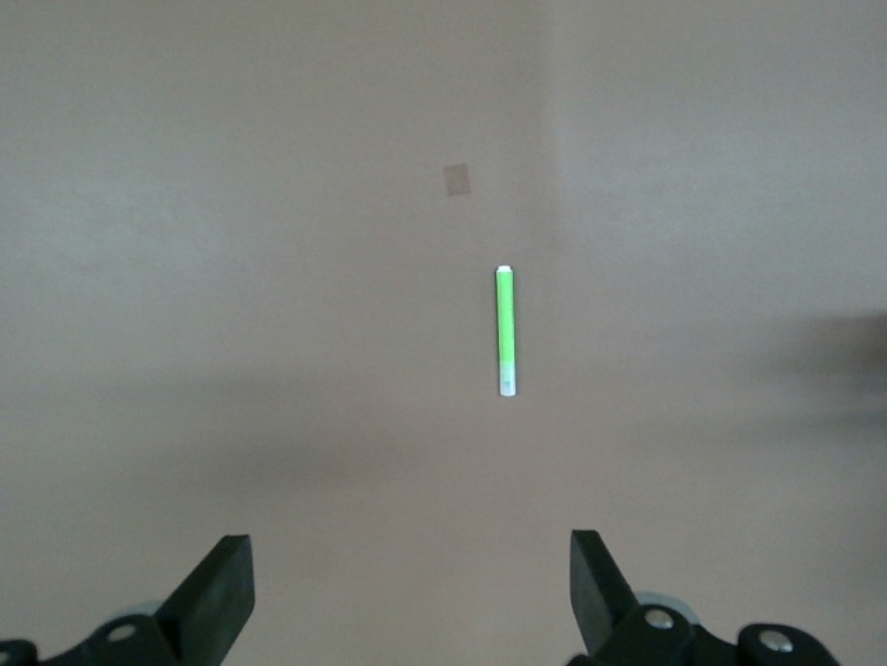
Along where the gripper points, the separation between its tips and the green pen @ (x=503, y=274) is 39 centimeters.
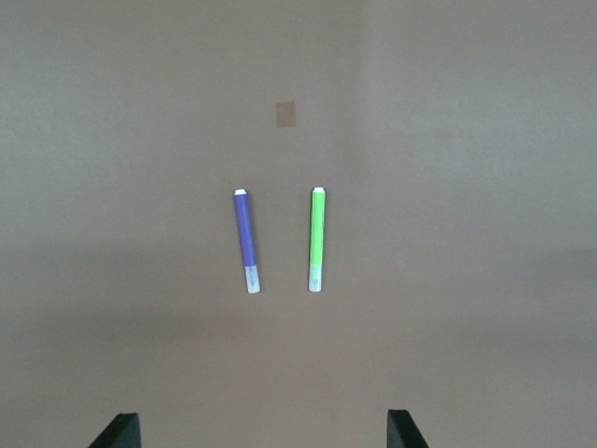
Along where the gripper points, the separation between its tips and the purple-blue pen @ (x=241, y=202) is 37 centimeters.
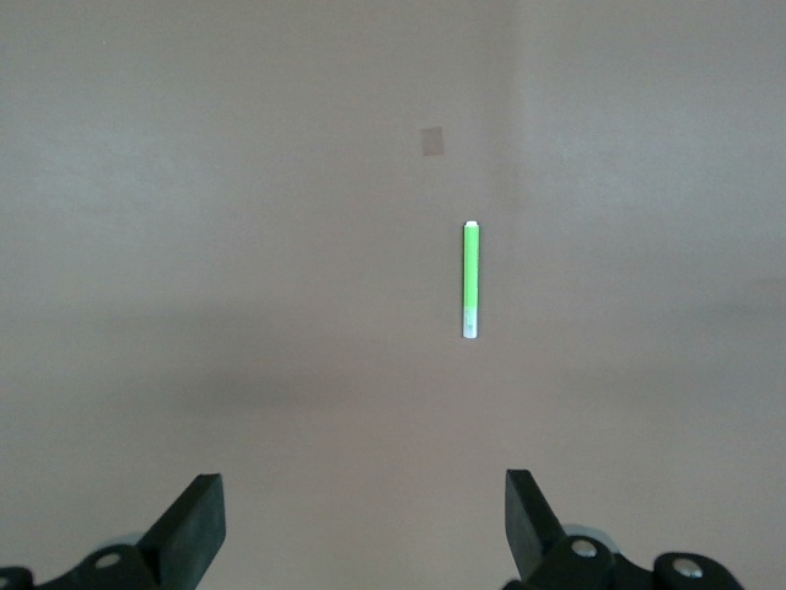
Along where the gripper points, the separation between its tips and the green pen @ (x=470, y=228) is 38 centimeters.
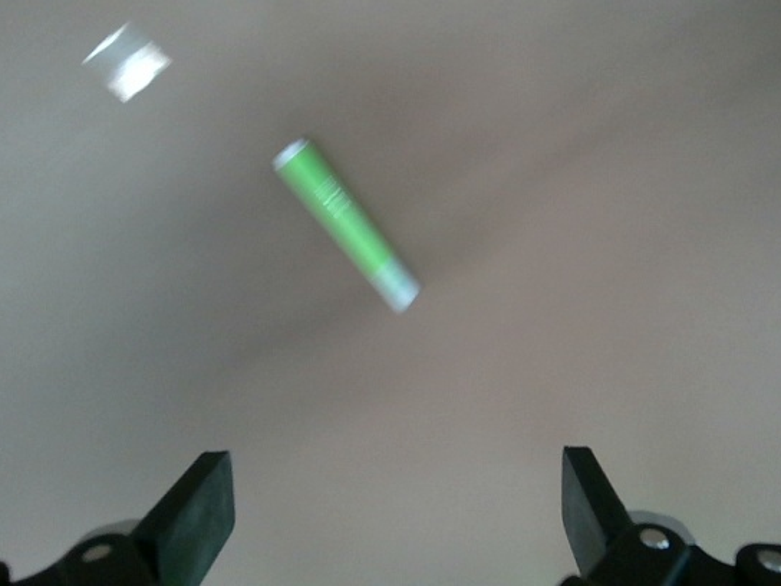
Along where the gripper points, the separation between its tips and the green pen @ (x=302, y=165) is 19 centimeters.
